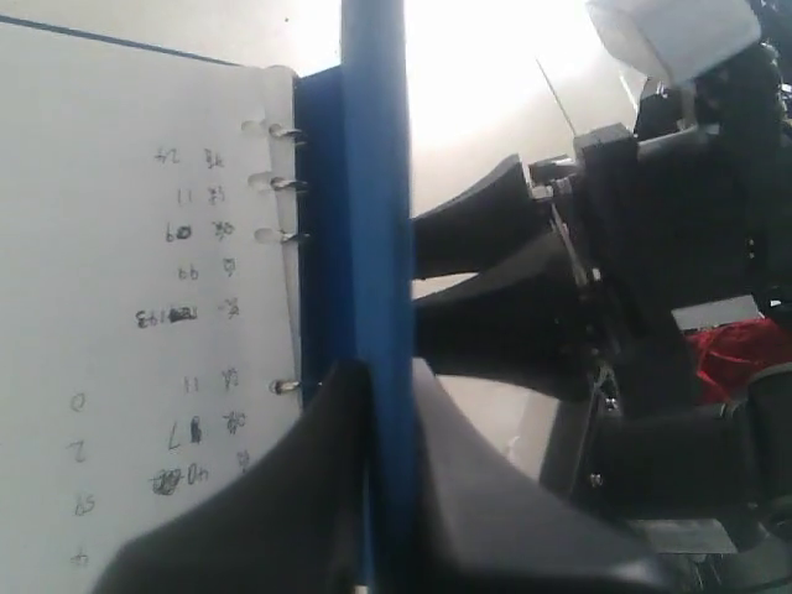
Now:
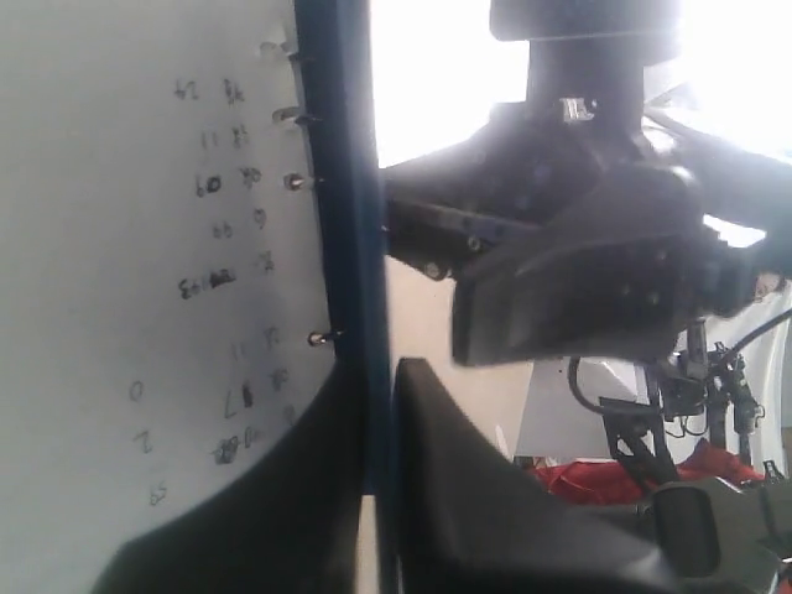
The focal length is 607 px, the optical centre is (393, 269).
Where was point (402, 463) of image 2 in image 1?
on the gripper
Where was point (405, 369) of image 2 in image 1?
on the gripper
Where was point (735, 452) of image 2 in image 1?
out of view
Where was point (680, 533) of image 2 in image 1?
[785, 436]
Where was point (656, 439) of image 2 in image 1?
out of view
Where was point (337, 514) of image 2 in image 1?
on the gripper
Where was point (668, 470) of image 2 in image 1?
out of view
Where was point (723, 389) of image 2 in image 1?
out of view
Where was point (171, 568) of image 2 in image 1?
on the gripper
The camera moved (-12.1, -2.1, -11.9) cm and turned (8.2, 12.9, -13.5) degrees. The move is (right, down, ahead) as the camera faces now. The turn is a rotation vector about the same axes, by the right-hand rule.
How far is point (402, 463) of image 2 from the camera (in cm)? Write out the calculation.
Same point in image 1: it moves with the camera, so can't triangulate
Depth ≈ 9.6 cm
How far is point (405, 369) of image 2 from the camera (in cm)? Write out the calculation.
Same point in image 1: it moves with the camera, so can't triangulate
Depth ≈ 11.3 cm
